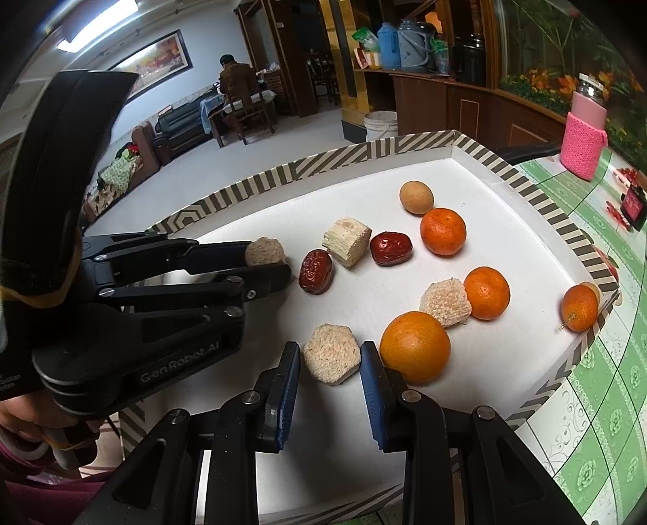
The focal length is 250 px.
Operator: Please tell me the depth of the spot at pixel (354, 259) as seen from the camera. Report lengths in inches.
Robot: 6.0 in.
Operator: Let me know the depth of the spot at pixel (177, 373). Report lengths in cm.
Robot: I'd say 6.9 cm.
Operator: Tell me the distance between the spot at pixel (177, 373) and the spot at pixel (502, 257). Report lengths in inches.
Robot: I get 8.1 in.
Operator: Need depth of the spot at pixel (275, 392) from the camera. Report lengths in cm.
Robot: I'd estimate 8.1 cm.
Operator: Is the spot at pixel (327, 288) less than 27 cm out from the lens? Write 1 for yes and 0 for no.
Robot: 1
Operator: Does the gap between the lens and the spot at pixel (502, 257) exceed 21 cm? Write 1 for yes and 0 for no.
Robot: 0
